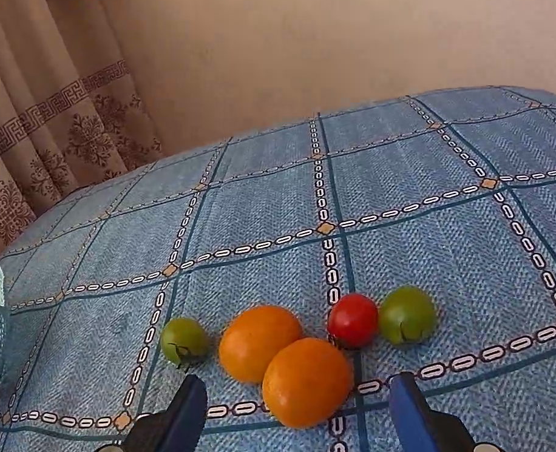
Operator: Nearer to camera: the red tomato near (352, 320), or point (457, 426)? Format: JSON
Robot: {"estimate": "point (457, 426)"}
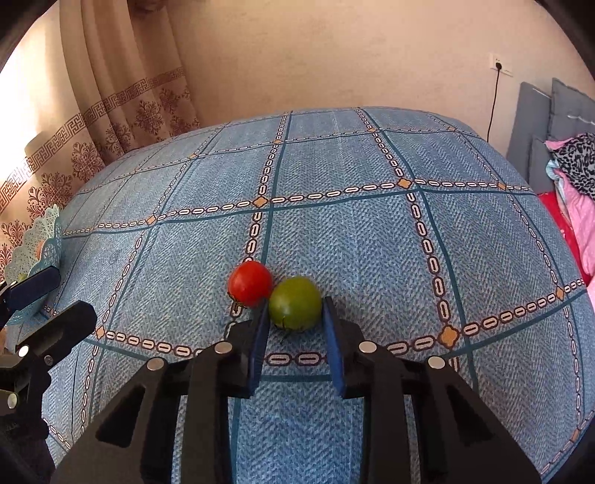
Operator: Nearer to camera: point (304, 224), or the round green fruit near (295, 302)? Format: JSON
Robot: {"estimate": "round green fruit near (295, 302)"}
